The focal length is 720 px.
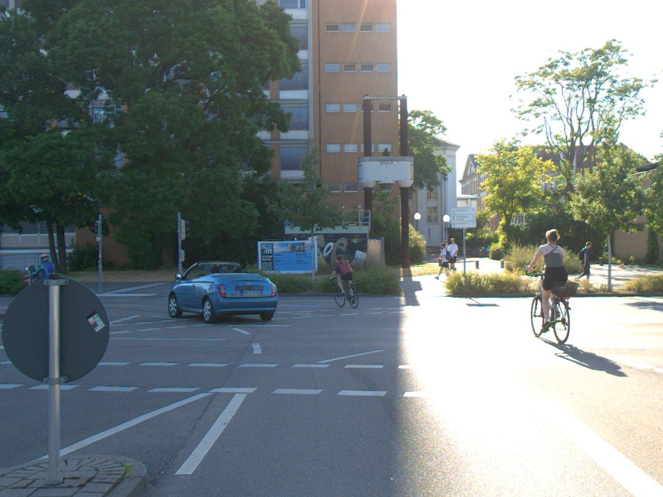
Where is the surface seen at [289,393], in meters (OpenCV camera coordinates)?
(-0.43, 1.42, 7.54)

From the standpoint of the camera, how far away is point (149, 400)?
24.0 feet

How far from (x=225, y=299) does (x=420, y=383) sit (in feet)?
29.8

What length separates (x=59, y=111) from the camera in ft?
134

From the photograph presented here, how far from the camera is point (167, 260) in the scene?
46.4 metres

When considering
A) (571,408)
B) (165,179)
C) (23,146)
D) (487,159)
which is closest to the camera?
(571,408)

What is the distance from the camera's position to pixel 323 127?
68.6 metres

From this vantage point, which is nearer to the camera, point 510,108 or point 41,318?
point 41,318

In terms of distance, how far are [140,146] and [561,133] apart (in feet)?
126

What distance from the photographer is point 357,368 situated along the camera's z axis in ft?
29.6

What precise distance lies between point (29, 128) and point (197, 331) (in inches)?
1116

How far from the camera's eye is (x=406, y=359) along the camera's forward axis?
987cm

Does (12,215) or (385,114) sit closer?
(12,215)

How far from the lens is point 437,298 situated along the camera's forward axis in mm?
26234

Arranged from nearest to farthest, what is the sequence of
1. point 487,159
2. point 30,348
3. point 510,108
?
1. point 30,348
2. point 510,108
3. point 487,159

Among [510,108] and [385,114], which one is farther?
[385,114]

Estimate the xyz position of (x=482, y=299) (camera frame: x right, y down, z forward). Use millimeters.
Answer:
(5355, 1723, 25444)

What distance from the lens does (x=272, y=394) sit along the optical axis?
749 centimetres

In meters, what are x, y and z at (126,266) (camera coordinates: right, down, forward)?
(-15.17, 1.25, 54.94)

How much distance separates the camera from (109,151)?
4068cm

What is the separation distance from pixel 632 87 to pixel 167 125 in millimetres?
34606

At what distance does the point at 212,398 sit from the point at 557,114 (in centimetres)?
5781

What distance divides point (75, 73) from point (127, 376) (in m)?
33.3
